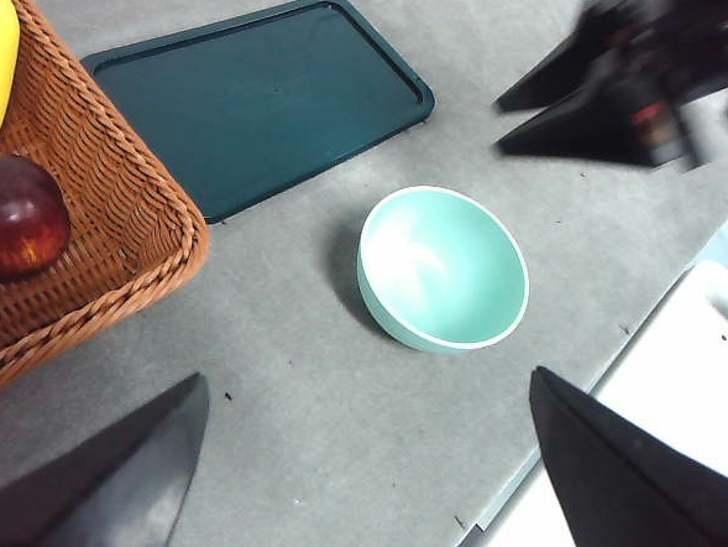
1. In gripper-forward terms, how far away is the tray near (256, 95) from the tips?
369 mm
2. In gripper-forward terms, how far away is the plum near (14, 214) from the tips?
165 mm
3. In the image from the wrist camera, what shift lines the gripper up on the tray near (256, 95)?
Left by 95 mm; up by 29 mm
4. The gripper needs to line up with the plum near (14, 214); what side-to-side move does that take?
Left by 179 mm
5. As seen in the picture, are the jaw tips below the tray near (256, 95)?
Yes
